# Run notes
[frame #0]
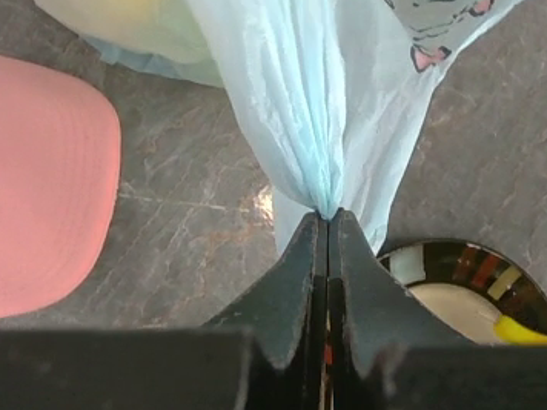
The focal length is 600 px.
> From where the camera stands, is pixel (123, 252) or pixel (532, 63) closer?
Pixel (123, 252)
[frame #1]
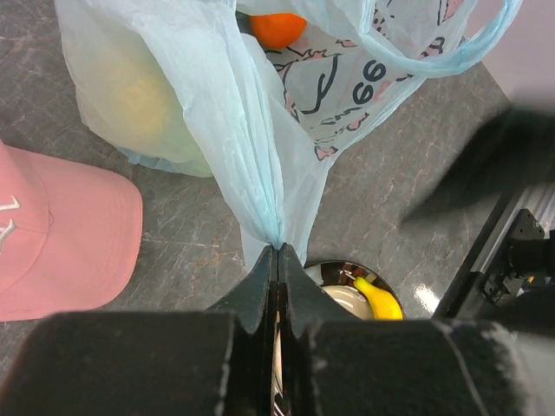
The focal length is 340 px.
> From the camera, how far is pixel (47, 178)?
Approximately 30.6 centimeters
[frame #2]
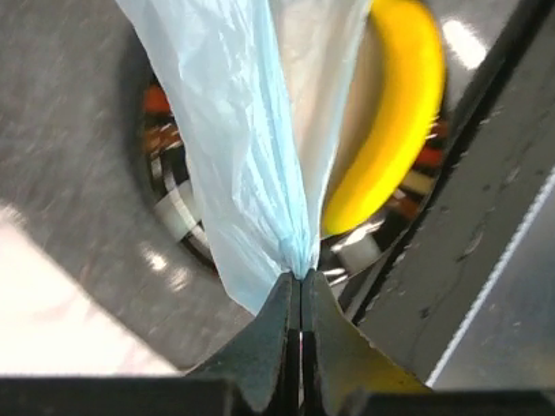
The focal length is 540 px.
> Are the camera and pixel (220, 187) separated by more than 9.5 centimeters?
Yes
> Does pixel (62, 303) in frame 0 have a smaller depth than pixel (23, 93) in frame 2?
No
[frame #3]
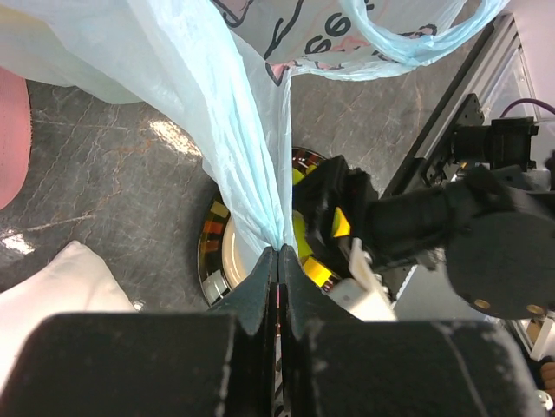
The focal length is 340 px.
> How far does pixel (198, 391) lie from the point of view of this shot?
Approximately 2.9 centimeters
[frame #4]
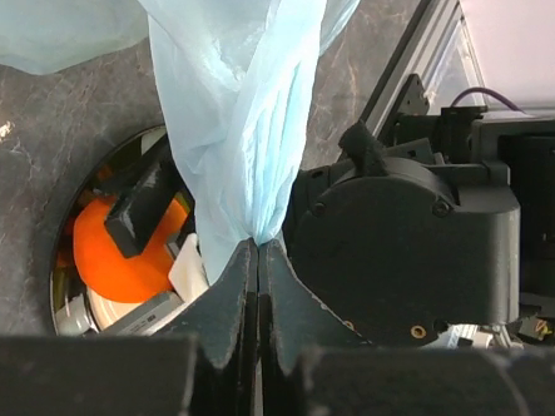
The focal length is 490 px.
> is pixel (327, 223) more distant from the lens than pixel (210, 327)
Yes
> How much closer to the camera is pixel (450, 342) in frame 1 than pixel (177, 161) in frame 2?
27.2 centimeters
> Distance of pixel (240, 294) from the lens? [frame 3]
Approximately 9.1 centimeters
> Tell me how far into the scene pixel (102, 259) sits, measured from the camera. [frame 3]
Approximately 29.9 centimeters
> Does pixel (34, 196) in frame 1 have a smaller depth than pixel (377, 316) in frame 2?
Yes
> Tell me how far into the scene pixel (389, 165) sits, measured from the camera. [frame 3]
Approximately 51.6 centimeters
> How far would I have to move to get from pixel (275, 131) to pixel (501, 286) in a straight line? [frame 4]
Approximately 8.3 centimeters
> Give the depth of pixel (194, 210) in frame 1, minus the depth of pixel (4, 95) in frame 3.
17.4 centimeters
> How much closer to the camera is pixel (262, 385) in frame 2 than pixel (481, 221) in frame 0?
38.5 centimeters
